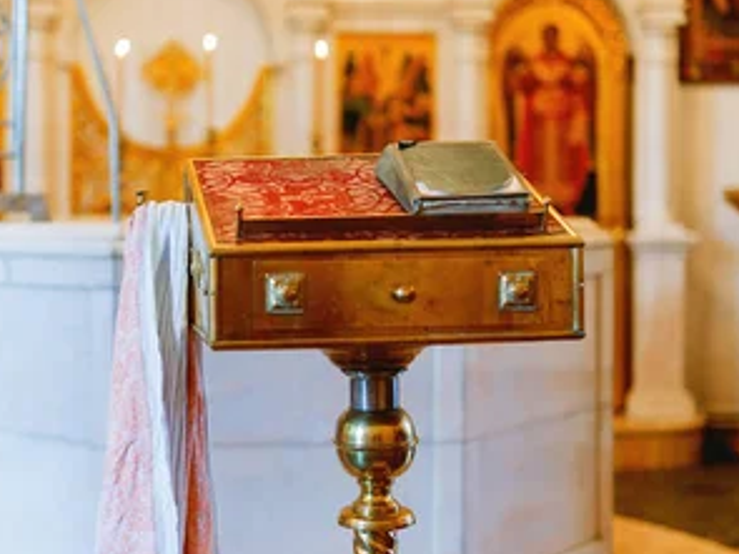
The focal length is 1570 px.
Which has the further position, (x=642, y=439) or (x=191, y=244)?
(x=642, y=439)

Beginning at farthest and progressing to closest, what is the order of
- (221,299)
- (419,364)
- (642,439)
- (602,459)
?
(642,439) > (602,459) > (419,364) > (221,299)

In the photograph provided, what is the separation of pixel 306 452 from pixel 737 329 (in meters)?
5.88

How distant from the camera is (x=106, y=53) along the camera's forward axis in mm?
8438

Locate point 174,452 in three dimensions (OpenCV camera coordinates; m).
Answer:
(-0.31, 0.28, 2.47)

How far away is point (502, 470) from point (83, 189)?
4.65 metres

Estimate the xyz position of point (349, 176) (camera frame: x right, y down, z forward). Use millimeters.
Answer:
(-31, -151, 2377)

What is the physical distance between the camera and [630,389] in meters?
8.27

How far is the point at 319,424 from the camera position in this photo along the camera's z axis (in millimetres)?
3505

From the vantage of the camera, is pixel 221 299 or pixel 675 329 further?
pixel 675 329

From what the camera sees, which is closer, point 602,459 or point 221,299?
point 221,299

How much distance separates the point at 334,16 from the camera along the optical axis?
813 cm

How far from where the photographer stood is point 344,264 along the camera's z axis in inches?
82.1

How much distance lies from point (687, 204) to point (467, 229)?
6.88 m

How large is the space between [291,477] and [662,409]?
4954mm

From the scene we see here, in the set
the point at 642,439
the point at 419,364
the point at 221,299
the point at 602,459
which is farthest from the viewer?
the point at 642,439

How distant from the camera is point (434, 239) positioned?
6.98ft

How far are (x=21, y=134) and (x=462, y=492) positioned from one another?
5.34 feet

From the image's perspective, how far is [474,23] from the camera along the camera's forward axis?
321 inches

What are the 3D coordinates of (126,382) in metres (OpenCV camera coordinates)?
(-0.38, 0.16, 2.41)

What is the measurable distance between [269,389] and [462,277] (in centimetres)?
142

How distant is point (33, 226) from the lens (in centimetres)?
359

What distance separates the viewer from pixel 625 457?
793cm
